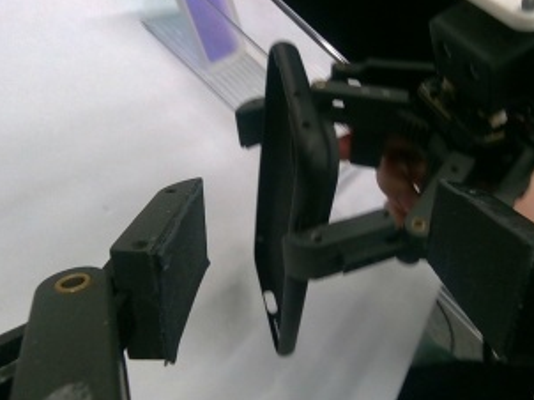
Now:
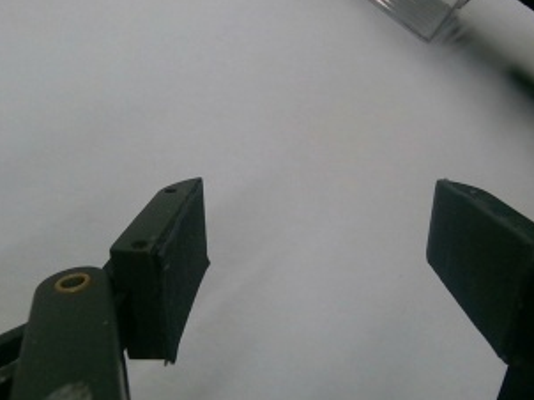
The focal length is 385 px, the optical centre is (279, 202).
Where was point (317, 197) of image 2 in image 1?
[179, 383]
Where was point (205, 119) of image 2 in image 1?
hidden
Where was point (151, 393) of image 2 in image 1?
out of view
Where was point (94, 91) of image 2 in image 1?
out of view
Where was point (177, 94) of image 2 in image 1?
hidden
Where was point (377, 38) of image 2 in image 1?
hidden
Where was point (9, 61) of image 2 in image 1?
out of view
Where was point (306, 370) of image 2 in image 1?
out of view
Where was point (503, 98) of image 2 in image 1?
hidden
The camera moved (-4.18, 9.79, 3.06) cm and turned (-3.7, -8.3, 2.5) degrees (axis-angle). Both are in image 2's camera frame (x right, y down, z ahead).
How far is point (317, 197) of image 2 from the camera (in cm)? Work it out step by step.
Match in image 1: (179, 383)
Lens distortion: small
Corrected for the turn = (179, 383) rotated by (3.7, 8.3, -2.5) degrees = (246, 352)
Disparity in y = 352 − 197 = 155 px
Pixels from centre = 352 − 202 = 150 px
Depth = (focal length × move down − pixels from centre × move ahead) / disparity = (385 × 9.79 − 150 × 3.06) / 155 = (3769.15 − 459) / 155 = 3310.15 / 155 = 21.4 cm
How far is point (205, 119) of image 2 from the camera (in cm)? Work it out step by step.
Match in image 1: hidden, so can't triangulate
Depth ≈ 21.3 cm
